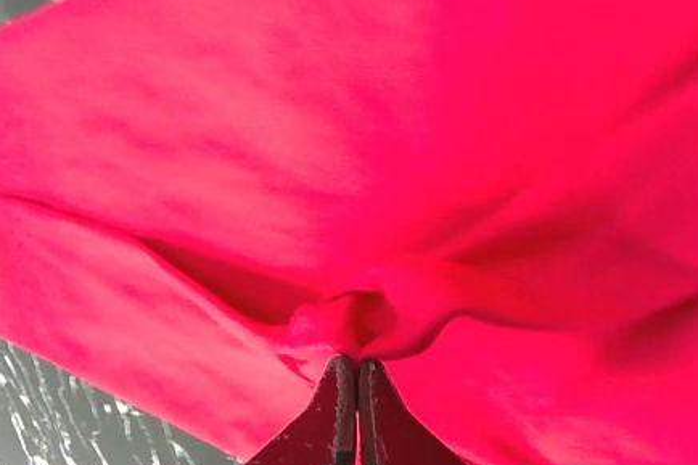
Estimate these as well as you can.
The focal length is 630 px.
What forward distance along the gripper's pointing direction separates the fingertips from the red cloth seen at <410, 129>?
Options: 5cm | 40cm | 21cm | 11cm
5cm
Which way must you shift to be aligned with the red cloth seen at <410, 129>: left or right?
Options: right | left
right
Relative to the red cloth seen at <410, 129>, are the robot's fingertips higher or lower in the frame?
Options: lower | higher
lower
